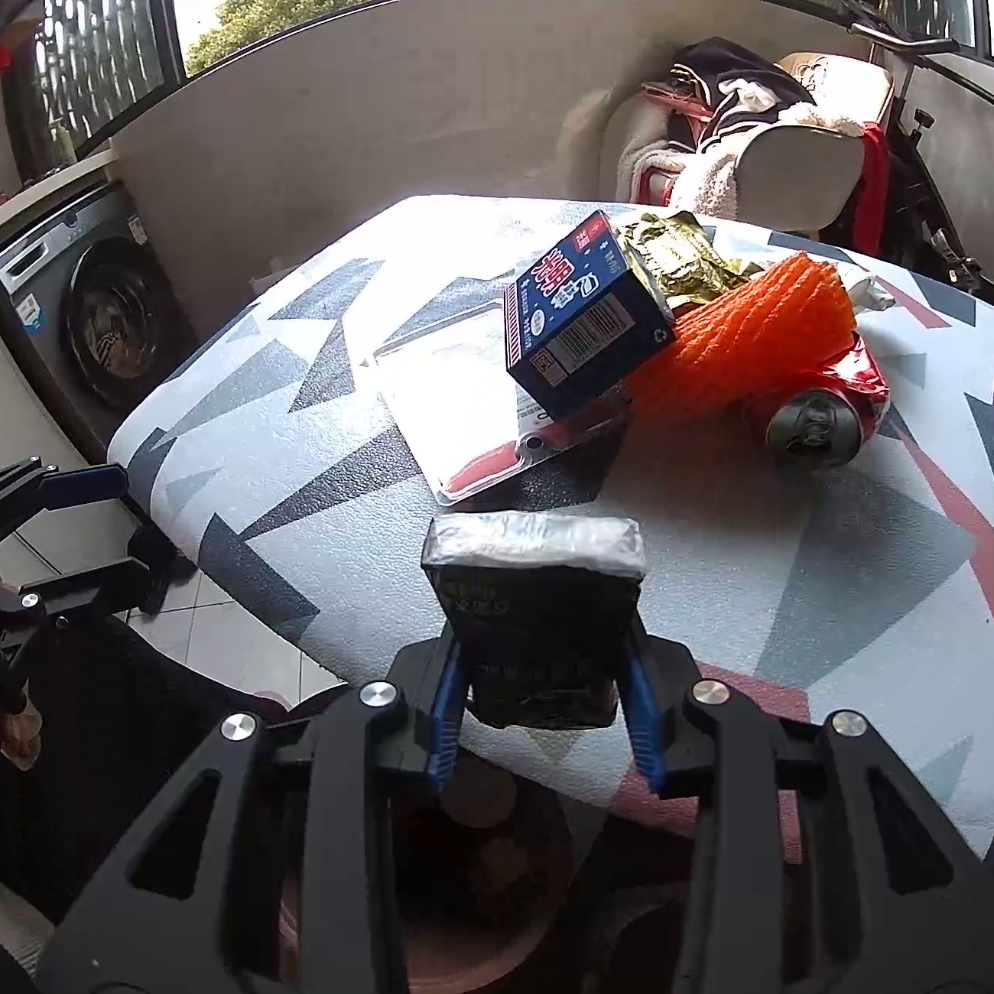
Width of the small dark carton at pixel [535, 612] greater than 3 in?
no
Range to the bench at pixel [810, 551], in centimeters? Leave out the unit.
19
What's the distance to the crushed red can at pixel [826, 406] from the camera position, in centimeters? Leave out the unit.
19
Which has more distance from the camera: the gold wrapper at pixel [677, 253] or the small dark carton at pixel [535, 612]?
gold wrapper
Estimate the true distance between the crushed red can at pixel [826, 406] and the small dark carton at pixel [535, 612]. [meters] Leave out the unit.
0.17
